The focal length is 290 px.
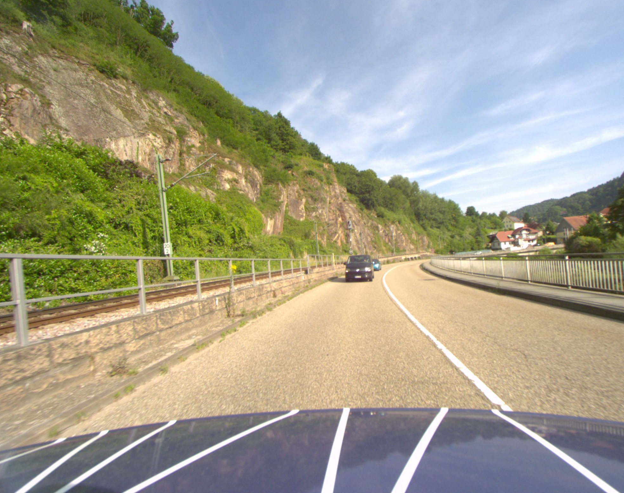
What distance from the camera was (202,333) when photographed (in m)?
6.96

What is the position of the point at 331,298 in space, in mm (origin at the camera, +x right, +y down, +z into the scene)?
(950, 2325, 12822)

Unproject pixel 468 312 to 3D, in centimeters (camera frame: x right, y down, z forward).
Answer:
(458, 191, 782)

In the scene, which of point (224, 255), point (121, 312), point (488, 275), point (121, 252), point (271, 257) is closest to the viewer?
point (121, 312)

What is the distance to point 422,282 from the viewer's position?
17.5 metres

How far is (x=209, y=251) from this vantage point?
90.2 feet

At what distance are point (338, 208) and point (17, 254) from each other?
66837 millimetres

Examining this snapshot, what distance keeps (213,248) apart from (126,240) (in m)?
8.59

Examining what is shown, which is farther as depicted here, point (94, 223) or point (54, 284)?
point (94, 223)

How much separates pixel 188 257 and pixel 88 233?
5.00 metres

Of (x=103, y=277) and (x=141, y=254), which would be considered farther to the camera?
(x=141, y=254)

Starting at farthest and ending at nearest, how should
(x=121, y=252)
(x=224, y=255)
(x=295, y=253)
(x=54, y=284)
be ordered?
(x=295, y=253) > (x=224, y=255) > (x=121, y=252) > (x=54, y=284)

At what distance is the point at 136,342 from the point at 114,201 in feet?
63.1

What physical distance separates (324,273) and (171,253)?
11.0 meters

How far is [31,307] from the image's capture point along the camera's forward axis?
1069 cm

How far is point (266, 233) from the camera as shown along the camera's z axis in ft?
161

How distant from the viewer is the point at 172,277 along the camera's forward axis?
17.0 meters

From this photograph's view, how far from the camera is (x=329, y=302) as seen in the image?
11626 millimetres

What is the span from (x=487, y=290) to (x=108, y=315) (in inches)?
539

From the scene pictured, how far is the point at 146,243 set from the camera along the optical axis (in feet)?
66.5

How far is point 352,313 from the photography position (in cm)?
878

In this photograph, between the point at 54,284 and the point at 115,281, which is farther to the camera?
the point at 115,281

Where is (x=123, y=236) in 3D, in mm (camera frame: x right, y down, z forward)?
(-11338, -517, 19452)
